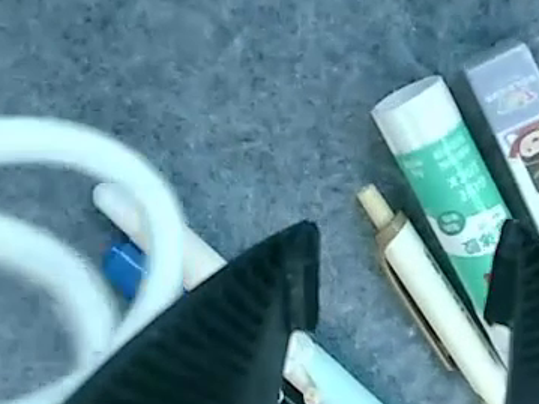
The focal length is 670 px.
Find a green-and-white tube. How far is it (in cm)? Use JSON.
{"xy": [419, 122], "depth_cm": 16.2}
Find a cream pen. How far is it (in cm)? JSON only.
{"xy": [446, 325], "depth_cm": 18.0}
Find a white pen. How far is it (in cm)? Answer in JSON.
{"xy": [323, 380], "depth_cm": 18.4}
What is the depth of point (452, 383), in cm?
19.4
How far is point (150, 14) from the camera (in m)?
0.174
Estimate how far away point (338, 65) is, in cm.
17.7
